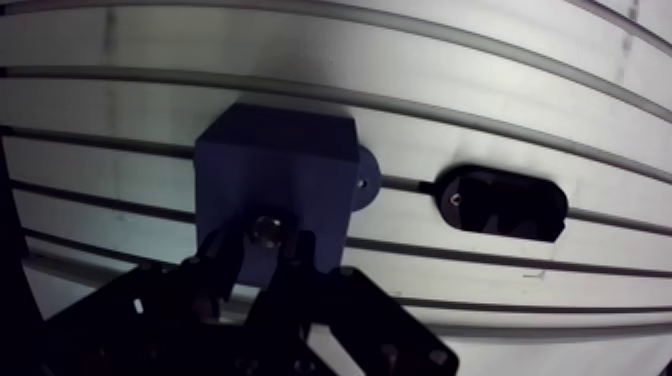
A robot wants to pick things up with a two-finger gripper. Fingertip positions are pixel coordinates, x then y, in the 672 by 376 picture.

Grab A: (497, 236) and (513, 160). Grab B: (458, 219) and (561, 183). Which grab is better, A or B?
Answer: A

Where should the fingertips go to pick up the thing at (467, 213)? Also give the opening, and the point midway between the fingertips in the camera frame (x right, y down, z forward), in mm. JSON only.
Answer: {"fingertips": [[500, 238], [512, 158]], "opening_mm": 61, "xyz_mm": [118, 2, 241]}

